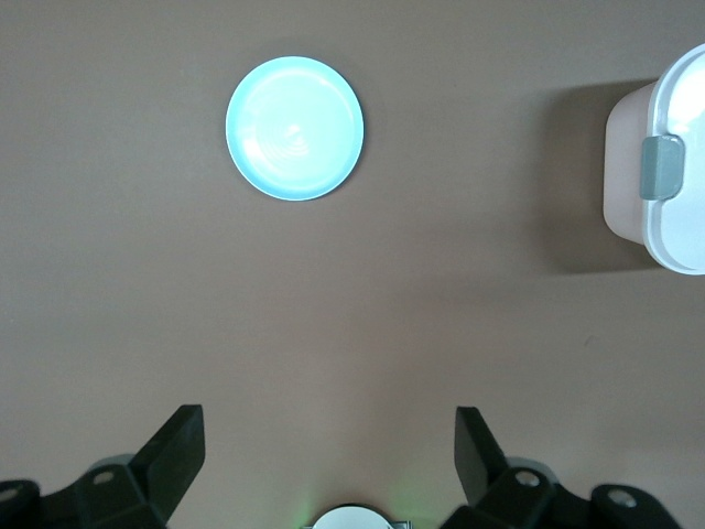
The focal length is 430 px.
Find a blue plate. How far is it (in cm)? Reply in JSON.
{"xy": [294, 129], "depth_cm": 57.9}
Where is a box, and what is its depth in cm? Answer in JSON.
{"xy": [666, 177], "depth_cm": 43.8}
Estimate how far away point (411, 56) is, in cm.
56.3
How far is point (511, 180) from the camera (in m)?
0.594
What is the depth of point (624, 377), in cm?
65.3
